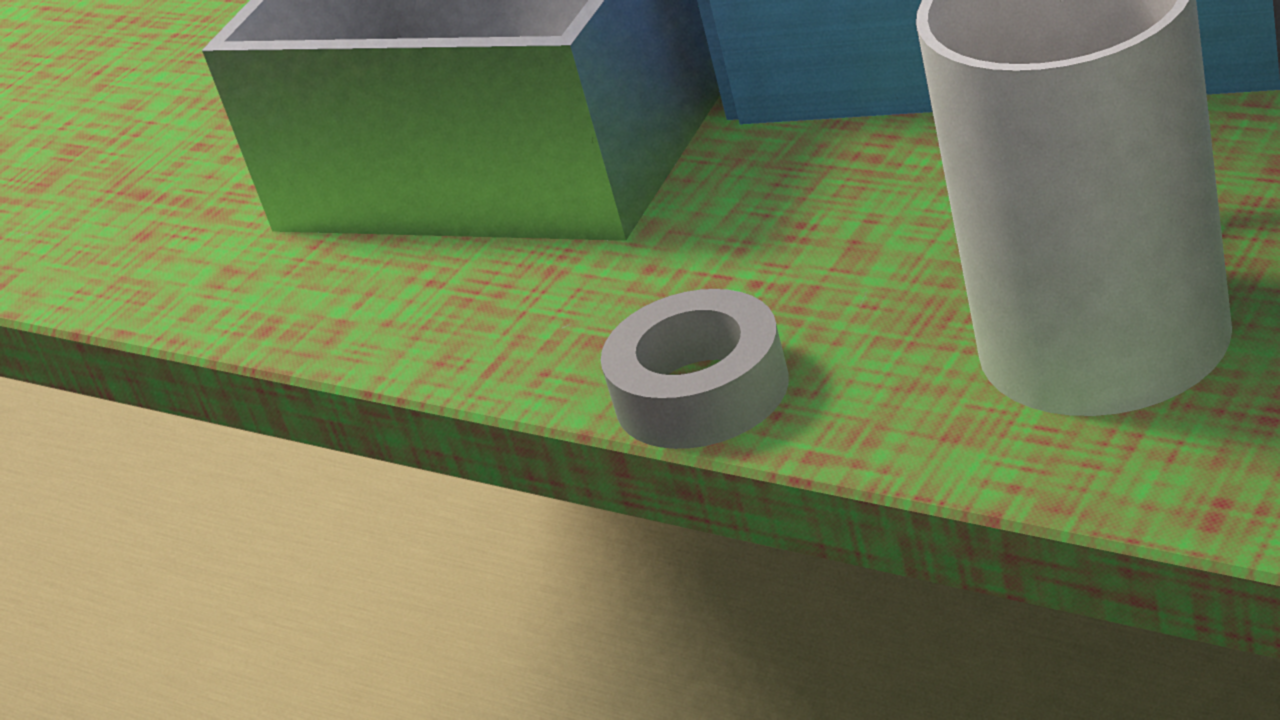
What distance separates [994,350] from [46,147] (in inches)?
17.67

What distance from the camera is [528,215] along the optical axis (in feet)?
2.595

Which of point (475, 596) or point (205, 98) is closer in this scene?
point (205, 98)

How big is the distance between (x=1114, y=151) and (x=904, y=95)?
0.675 ft

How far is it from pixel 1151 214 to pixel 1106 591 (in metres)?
0.100

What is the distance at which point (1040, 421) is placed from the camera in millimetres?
654

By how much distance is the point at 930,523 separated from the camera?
63.8 centimetres

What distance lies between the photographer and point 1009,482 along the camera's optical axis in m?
0.636

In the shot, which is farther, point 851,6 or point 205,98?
point 205,98

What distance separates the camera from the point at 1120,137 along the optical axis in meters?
0.599

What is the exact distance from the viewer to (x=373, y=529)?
6.079 feet

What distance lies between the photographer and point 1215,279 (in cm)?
64.4

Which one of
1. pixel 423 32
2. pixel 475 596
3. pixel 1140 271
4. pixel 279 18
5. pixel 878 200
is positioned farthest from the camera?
pixel 475 596

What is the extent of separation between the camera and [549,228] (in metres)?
0.791

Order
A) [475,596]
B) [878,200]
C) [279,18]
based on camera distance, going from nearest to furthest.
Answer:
[878,200] → [279,18] → [475,596]

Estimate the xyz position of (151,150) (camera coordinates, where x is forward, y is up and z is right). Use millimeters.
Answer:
(917, 82, -192)

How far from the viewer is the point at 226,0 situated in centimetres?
101.6

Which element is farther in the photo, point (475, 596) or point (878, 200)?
point (475, 596)

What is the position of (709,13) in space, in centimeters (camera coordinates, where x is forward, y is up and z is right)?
(80.5, 11.9, 2.4)

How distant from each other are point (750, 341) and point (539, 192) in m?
0.129

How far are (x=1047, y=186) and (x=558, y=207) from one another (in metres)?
0.221

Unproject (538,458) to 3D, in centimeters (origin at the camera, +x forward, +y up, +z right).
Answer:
(71.5, -3.0, -3.1)

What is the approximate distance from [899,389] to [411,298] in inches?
7.33
